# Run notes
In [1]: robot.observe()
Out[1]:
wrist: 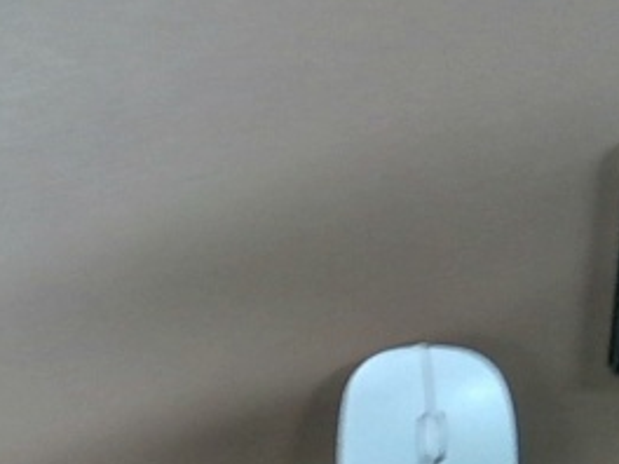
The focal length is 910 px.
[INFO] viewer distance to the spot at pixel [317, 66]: 28.8 centimeters
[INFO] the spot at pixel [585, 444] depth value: 31.6 centimeters
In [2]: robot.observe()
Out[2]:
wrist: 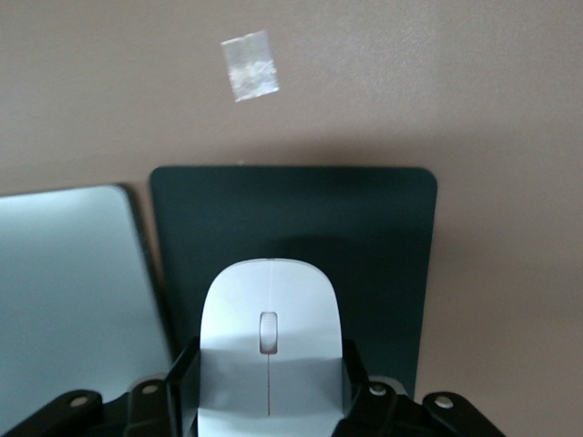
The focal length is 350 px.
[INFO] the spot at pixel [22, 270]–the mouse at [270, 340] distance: 18.0 centimeters
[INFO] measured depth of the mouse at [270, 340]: 13.8 centimeters
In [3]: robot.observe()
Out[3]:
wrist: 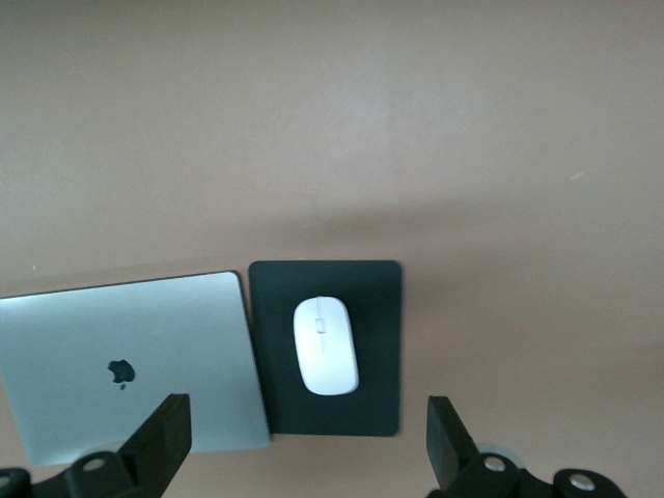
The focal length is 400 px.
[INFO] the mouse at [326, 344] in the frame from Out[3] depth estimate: 41.4 centimeters
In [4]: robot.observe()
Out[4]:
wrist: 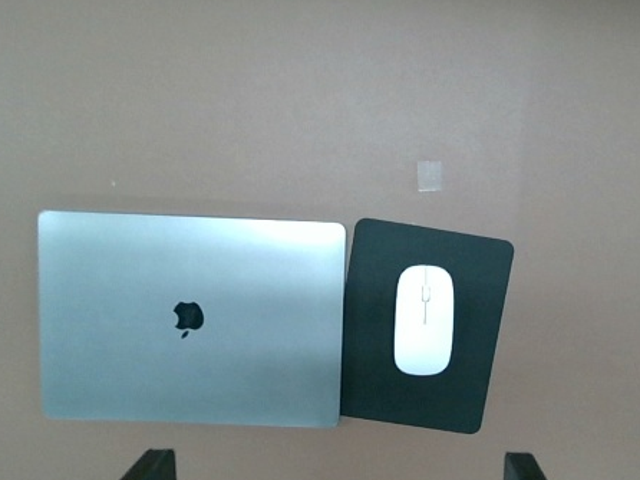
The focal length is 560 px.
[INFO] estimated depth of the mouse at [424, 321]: 53.7 centimeters
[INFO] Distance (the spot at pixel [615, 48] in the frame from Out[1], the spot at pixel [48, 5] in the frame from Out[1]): 18.0 centimeters
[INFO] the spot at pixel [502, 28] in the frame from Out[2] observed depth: 15.9 centimeters
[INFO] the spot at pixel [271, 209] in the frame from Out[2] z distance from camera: 19.8 centimeters
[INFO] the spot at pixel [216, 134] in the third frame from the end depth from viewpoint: 19.0 centimeters
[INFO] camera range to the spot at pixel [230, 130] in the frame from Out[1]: 28.6 centimeters
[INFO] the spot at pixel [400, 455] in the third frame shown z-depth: 46.2 centimeters
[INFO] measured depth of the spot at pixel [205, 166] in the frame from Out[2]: 19.5 centimeters
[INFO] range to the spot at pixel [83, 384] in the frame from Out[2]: 24.0 centimeters
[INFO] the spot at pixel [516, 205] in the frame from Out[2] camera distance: 18.2 centimeters
